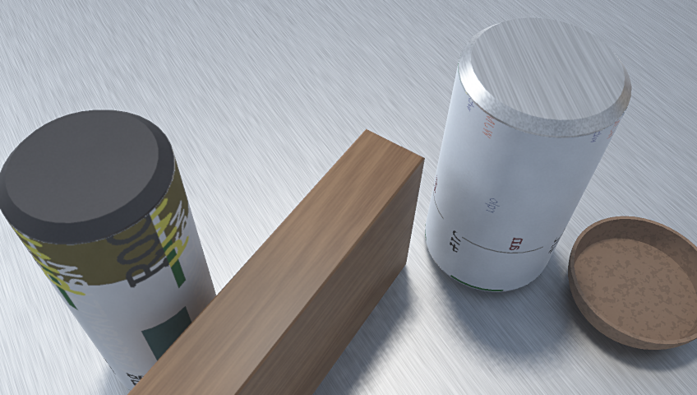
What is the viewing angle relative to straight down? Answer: 37 deg
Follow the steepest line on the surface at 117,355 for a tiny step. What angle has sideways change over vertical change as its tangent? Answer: 0 deg
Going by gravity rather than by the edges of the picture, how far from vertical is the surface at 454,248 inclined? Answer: 0 deg
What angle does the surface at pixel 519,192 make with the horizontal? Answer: 90 deg
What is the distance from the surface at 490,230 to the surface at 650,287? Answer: 4.1 inches
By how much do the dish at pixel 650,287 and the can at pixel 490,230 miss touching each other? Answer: 0.3 inches
